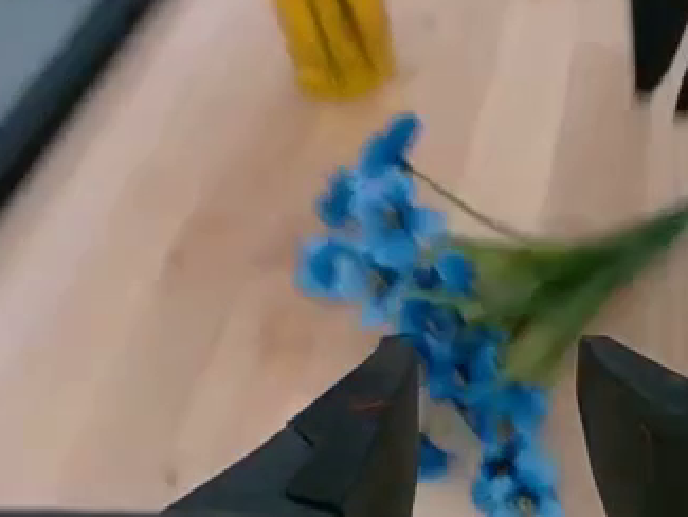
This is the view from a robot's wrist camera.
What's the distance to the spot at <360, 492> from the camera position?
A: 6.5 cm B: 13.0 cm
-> A: 6.5 cm
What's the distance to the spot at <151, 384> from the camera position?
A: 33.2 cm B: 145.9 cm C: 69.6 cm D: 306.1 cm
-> A: 33.2 cm
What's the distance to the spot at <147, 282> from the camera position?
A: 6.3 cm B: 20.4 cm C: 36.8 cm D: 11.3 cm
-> C: 36.8 cm
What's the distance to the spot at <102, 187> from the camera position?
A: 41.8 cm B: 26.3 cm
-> A: 41.8 cm
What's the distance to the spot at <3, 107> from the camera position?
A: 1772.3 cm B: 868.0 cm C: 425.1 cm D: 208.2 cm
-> D: 208.2 cm
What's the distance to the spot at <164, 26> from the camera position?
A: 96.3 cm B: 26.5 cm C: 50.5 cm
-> C: 50.5 cm
